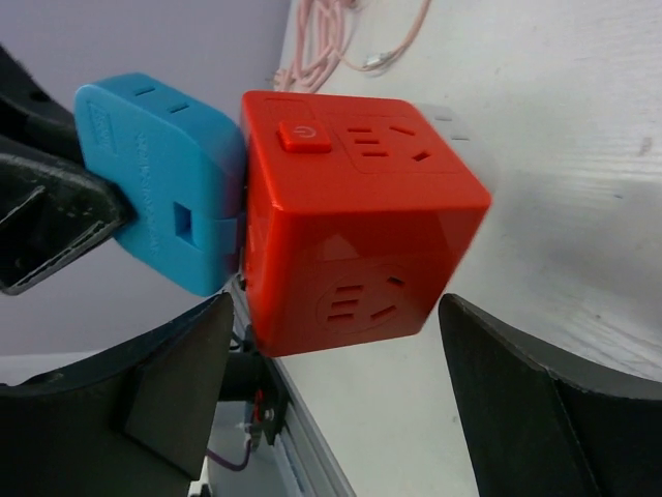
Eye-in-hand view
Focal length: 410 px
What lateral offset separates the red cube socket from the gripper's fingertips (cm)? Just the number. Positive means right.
0.7
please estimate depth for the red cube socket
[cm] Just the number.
9.0
